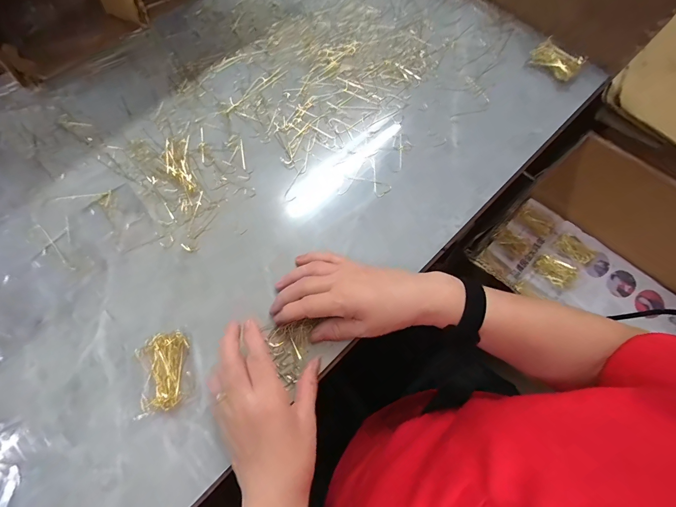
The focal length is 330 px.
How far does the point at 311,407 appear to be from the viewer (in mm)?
303

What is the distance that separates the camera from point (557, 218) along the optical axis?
2.330 ft

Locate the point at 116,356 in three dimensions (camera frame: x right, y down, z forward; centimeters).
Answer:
(-22.5, 10.5, 34.0)

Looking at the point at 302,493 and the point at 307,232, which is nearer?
the point at 302,493

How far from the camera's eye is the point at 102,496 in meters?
0.298

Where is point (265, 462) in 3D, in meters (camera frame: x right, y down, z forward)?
(-0.056, 0.160, 0.257)

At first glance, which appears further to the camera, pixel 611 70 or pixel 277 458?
pixel 611 70

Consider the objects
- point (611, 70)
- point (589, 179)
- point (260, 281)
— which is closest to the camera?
point (260, 281)

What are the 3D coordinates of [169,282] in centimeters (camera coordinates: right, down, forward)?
(-18.7, 3.2, 37.0)

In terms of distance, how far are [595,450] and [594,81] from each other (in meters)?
0.527

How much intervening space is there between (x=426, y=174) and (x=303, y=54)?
272mm

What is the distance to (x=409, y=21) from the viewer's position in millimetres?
549

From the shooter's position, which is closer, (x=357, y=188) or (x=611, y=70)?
(x=357, y=188)

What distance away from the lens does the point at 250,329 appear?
304 millimetres

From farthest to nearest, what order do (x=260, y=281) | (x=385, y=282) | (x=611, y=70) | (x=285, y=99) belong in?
(x=611, y=70)
(x=285, y=99)
(x=260, y=281)
(x=385, y=282)

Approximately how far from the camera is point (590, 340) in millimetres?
304

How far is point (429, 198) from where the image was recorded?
0.427 meters

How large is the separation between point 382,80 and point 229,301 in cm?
38.2

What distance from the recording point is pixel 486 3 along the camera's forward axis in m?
0.565

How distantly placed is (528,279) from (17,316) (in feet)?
2.509

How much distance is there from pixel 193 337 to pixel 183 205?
0.160m

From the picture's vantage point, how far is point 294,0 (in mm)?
555

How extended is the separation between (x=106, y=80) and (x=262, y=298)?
40.6 centimetres
